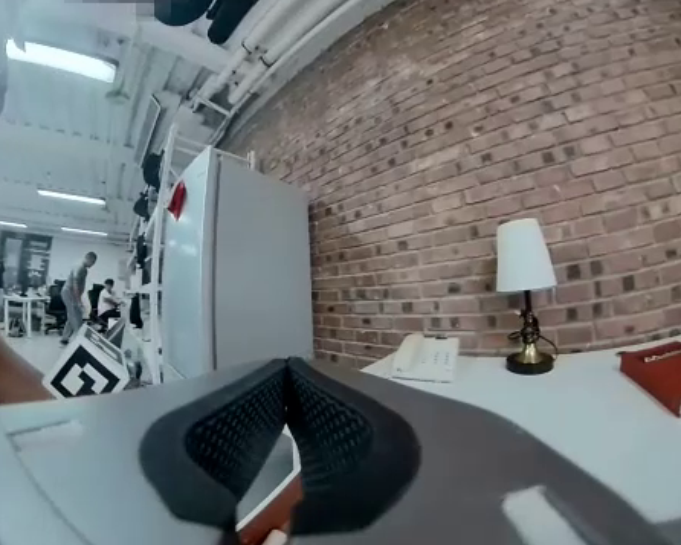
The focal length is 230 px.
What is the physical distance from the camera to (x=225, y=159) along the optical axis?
727 mm

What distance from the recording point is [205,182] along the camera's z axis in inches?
26.04

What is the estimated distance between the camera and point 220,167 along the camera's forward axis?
71.0 centimetres

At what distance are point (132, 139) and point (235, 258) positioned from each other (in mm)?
3061

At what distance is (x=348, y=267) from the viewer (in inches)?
42.00

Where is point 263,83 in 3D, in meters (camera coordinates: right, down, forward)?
(-0.564, -1.542, 1.436)

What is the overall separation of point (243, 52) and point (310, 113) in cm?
64.8

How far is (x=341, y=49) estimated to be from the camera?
1096mm

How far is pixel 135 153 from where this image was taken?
1.966 m

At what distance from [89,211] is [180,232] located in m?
4.754

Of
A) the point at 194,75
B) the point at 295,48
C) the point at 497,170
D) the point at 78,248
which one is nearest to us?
the point at 497,170

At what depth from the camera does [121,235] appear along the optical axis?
3.443 metres

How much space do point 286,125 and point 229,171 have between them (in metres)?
0.924

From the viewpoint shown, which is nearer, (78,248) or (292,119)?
(292,119)

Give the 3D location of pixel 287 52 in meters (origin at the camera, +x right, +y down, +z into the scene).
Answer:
(-0.275, -1.440, 1.096)

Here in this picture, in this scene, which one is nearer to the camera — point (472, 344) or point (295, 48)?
point (472, 344)

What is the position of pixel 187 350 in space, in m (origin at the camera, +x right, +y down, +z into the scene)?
(-0.537, 0.297, 0.696)

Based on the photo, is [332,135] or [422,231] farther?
[332,135]

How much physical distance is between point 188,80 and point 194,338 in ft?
7.856

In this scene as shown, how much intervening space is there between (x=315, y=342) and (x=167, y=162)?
1319 mm

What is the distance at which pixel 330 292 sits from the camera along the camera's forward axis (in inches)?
44.30

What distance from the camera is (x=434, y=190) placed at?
838 mm

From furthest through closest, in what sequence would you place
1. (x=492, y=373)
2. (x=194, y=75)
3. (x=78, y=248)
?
(x=78, y=248) → (x=194, y=75) → (x=492, y=373)
